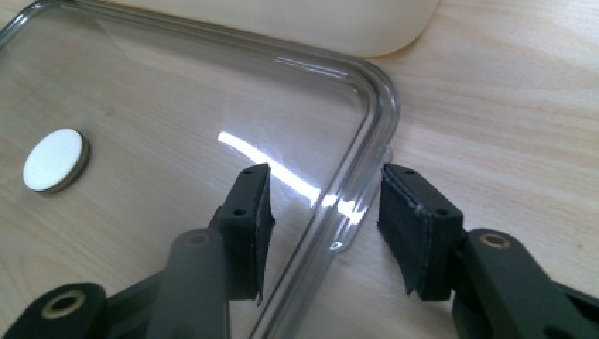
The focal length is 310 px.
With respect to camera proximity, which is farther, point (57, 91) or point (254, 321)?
point (57, 91)

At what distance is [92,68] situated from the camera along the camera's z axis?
0.628ft

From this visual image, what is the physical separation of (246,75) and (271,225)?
0.267ft

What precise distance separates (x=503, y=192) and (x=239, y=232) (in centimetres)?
9.0

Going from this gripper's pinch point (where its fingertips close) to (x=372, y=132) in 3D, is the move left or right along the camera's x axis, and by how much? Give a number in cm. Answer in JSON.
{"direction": "right", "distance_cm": 2.1}

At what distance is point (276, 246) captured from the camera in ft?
0.380

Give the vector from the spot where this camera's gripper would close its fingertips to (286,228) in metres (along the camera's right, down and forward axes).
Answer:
(-0.014, 0.016, 0.005)

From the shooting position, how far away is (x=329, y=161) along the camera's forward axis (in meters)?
0.125

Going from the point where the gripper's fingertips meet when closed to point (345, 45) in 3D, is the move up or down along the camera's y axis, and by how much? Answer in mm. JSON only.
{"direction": "up", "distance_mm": 61}

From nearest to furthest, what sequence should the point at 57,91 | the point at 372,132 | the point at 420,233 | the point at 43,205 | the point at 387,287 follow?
1. the point at 420,233
2. the point at 387,287
3. the point at 372,132
4. the point at 43,205
5. the point at 57,91

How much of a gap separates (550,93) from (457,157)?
43 mm

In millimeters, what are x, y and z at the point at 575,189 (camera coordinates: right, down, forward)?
(90, 7, 99)

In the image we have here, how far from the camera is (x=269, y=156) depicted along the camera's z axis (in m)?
0.133

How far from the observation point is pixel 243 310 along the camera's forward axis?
0.109 metres

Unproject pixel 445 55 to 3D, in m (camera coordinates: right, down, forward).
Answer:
(0.064, -0.049, 0.133)

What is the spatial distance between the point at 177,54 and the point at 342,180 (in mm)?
125

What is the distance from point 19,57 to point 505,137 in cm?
30.6

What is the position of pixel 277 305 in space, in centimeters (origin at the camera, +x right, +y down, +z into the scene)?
(-0.7, 4.8, 10.7)

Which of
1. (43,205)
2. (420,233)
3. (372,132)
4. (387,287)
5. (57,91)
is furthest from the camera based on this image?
(57,91)

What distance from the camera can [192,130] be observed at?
0.149m

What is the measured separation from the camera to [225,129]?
0.145 metres

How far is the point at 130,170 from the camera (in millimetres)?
149

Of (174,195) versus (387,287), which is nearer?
(387,287)

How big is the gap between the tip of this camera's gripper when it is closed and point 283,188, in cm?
2.0

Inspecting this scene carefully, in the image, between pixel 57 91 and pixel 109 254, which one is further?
pixel 57 91

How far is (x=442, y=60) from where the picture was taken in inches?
5.21

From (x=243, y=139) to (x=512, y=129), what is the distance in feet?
0.352
